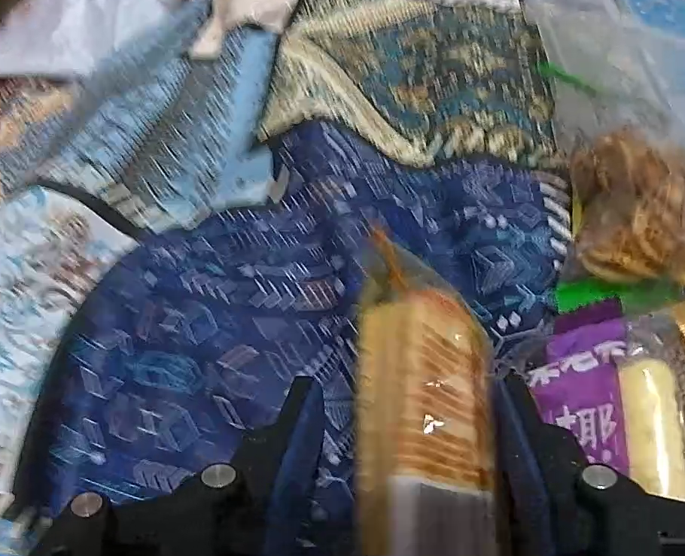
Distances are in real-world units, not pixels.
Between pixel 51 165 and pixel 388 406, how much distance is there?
0.677 feet

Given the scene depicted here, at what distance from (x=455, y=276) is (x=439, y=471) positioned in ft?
0.293

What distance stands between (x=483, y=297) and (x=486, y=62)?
0.158 meters

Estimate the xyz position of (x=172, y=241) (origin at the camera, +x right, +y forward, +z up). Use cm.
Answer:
(-7.1, 18.4, 1.5)

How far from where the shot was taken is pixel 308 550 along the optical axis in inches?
4.34

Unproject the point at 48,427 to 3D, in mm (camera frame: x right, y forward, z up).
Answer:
(-100, 126, -49)

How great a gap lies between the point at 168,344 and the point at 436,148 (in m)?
0.138

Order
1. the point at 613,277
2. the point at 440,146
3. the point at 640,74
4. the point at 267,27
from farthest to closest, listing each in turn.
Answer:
1. the point at 267,27
2. the point at 440,146
3. the point at 640,74
4. the point at 613,277

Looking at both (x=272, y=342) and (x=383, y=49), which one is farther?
(x=383, y=49)

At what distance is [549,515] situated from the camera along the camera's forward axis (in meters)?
0.061

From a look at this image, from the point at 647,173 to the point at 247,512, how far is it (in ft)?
0.486

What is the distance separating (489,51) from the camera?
0.794ft

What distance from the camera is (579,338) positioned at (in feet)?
0.347

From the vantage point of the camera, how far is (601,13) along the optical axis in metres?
0.139

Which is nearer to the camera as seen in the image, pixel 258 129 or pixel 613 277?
pixel 613 277

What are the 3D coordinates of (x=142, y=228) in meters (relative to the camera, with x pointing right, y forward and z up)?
(-0.095, 0.204, 0.023)

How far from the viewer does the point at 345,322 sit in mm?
142

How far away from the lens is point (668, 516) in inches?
2.10

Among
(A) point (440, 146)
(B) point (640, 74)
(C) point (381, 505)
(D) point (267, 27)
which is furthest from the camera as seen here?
(D) point (267, 27)

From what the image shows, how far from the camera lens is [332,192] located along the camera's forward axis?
16.4cm

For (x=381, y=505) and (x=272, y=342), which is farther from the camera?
(x=272, y=342)

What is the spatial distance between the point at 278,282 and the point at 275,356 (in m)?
0.028

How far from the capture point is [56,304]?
0.163 m
